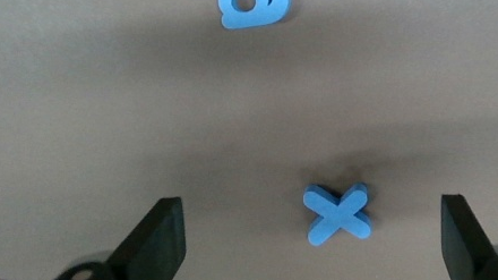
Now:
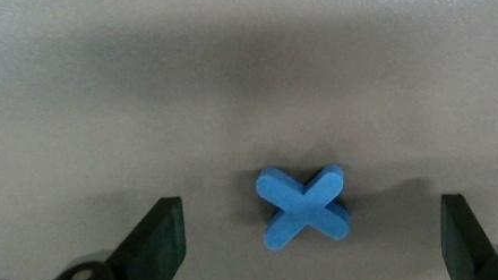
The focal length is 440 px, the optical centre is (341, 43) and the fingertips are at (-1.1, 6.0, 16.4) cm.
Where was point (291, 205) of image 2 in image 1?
[329, 213]
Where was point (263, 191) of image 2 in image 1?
[308, 202]
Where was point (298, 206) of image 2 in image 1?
[333, 214]
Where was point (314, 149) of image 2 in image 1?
[345, 171]
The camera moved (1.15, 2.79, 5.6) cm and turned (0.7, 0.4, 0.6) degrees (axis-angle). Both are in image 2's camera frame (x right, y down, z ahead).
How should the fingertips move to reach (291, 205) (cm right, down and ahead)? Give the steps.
In image 1: (329, 213)
Lens distortion: small
With the camera's turn undone = (329, 213) rotated by (-0.7, -0.4, -0.6) degrees = (328, 219)
Disparity in x = 328 - 291 = 37 px
Pixels from centre = 328 - 341 = -13 px
Depth = (focal length * move right - pixels from centre * move ahead) / disparity = (440 * 1.15 - (-13) * 5.6) / 37 = (506 - (-72.8)) / 37 = 578.8 / 37 = 15.6 cm
Right of the camera = (x - centre x) * depth / focal length = (291 - 341) * 15.6 / 440 = -1.8 cm
Down from the camera = (y - centre y) * depth / focal length = (205 - 43) * 15.6 / 440 = 5.7 cm
From the fingertips = (right, down, depth) - fingertips = (-1.8, 5.7, 15.6) - (-1.1, 6.0, 16.4) = (-0.7, -0.3, -0.8) cm
Would closing now pinch that exact spot? yes
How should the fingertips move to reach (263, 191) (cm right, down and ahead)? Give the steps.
In image 1: (308, 202)
Lens distortion: small
With the camera's turn undone = (308, 202) rotated by (-0.7, -0.4, -0.6) degrees = (306, 209)
Disparity in x = 306 - 263 = 43 px
Pixels from centre = 306 - 341 = -35 px
Depth = (focal length * move right - pixels from centre * move ahead) / disparity = (440 * 1.15 - (-35) * 5.6) / 43 = (506 - (-196)) / 43 = 702 / 43 = 16.3 cm
Right of the camera = (x - centre x) * depth / focal length = (263 - 341) * 16.3 / 440 = -2.9 cm
Down from the camera = (y - centre y) * depth / focal length = (191 - 43) * 16.3 / 440 = 5.5 cm
From the fingertips = (right, down, depth) - fingertips = (-2.9, 5.5, 16.3) - (-1.1, 6.0, 16.4) = (-1.8, -0.5, -0.1) cm
Would closing now pinch that exact spot? yes
